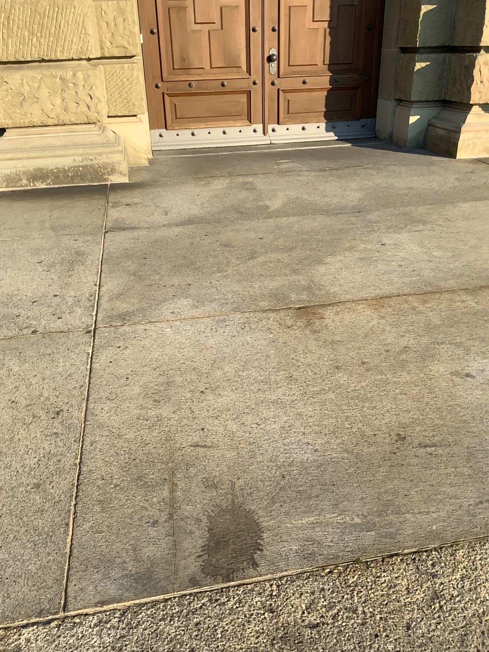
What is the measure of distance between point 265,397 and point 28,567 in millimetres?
913

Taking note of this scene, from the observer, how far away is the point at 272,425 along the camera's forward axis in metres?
1.78

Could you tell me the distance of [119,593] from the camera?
4.03 ft

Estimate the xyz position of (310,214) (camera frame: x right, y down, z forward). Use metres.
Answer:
(0.48, -0.75, 3.87)

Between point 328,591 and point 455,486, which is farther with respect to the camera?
point 455,486

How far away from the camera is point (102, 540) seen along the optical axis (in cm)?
138

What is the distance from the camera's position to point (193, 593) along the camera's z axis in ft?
3.97

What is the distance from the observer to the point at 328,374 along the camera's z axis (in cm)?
204

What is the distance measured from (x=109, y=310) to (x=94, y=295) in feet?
0.70

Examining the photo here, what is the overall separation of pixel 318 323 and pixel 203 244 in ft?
3.84

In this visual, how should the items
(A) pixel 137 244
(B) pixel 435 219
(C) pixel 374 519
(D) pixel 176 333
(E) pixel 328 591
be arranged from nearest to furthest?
(E) pixel 328 591
(C) pixel 374 519
(D) pixel 176 333
(A) pixel 137 244
(B) pixel 435 219

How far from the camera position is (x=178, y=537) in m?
1.38

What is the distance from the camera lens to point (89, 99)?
465 cm

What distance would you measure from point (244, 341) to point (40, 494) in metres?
1.03

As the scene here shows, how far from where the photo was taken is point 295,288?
2.74 metres

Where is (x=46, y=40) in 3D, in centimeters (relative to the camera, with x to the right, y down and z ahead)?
(-160, -226, 439)

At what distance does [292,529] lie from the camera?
139 centimetres

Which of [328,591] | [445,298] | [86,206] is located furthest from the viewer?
[86,206]

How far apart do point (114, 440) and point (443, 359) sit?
4.15ft

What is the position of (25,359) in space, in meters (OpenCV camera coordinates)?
(-0.88, 0.16, 2.19)

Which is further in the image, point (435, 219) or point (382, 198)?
point (382, 198)

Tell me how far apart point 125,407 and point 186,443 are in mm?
296

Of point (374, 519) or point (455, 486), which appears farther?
point (455, 486)
